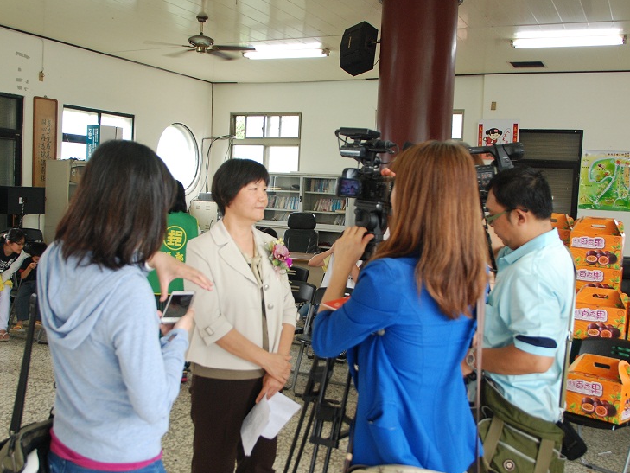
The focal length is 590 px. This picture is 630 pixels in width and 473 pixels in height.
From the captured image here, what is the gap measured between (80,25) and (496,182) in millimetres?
7466

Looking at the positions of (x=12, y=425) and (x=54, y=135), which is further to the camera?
(x=54, y=135)

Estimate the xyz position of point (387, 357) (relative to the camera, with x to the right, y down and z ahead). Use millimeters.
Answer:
(168, 279, 1369)

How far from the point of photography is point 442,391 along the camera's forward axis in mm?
1389

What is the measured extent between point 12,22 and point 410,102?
552 centimetres

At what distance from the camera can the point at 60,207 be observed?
8.27 metres

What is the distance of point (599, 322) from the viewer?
11.8 ft

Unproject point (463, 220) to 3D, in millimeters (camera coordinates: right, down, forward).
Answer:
(340, -36, 1351)

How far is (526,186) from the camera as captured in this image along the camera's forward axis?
1951mm

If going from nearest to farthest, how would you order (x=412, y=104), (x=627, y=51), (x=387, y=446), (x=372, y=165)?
(x=387, y=446) < (x=372, y=165) < (x=412, y=104) < (x=627, y=51)

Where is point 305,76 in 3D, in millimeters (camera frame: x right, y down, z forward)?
(-173, -2920, 10767)

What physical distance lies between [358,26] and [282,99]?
565 centimetres

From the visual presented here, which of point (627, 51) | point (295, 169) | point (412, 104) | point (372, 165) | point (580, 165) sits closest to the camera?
point (372, 165)

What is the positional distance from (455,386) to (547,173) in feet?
30.2

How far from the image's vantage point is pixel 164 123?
35.6 feet

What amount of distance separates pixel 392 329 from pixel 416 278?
5.2 inches

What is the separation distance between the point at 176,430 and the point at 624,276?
14.6 ft

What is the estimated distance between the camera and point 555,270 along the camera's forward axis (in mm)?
1812

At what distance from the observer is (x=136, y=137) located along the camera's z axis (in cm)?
1017

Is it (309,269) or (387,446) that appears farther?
(309,269)

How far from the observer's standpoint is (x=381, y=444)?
1.35m

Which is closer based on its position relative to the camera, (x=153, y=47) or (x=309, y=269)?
(x=309, y=269)

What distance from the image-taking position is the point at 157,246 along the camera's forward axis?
1311mm
